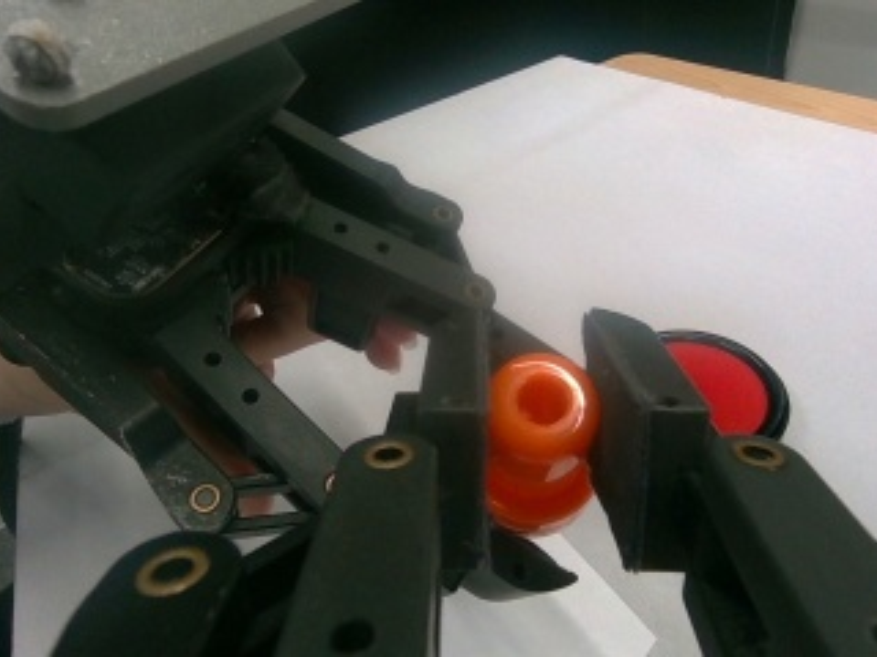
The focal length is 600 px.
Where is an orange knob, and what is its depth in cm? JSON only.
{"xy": [544, 414], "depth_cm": 9.3}
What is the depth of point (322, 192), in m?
0.141
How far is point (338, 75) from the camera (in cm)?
56.1
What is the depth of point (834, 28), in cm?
149.7
